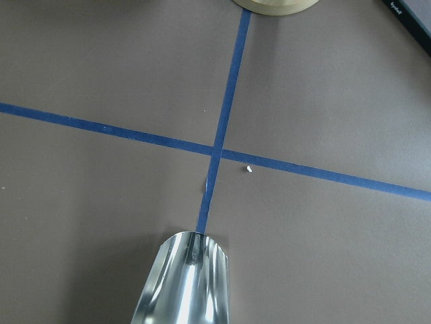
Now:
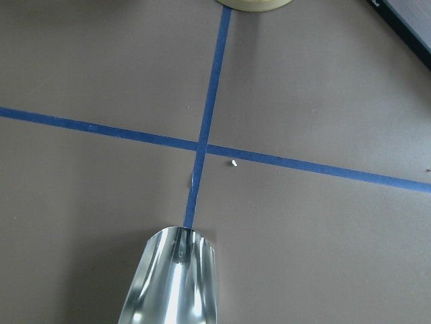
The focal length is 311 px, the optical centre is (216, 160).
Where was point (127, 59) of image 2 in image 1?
[144, 60]
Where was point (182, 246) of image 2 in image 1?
[195, 251]
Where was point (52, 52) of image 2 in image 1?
[68, 51]
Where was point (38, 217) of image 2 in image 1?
[49, 217]
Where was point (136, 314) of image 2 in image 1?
[147, 319]
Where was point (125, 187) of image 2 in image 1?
[138, 190]
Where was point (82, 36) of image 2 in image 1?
[99, 36]
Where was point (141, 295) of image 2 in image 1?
[152, 300]
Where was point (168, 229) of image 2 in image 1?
[181, 234]
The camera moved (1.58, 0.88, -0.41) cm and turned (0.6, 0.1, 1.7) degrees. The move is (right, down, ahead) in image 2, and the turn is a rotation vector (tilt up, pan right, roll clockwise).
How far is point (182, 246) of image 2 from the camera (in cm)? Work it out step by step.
Same point in image 1: (195, 251)
Lens distortion: small
Corrected for the turn = (195, 251) rotated by (-0.6, -0.1, -1.7) degrees = (197, 255)
Shift in x = 197 - 182 = 15 px
Pixels from centre = 197 - 216 = -19 px
Depth = (focal length * move right - pixels from centre * move ahead) / shift = (311 * 1.58 - (-19) * (-0.41)) / 15 = (491.38 - 7.79) / 15 = 483.59 / 15 = 32.2 cm
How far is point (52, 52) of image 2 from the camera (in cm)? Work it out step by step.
Same point in image 1: (68, 51)
Lens distortion: small
Corrected for the turn = (68, 51) rotated by (-0.6, -0.1, -1.7) degrees = (65, 59)
Shift in x = 65 - 52 = 13 px
Pixels from centre = 65 - 216 = -151 px
Depth = (focal length * move right - pixels from centre * move ahead) / shift = (311 * 1.58 - (-151) * (-0.41)) / 13 = (491.38 - 61.91) / 13 = 429.47 / 13 = 33.0 cm
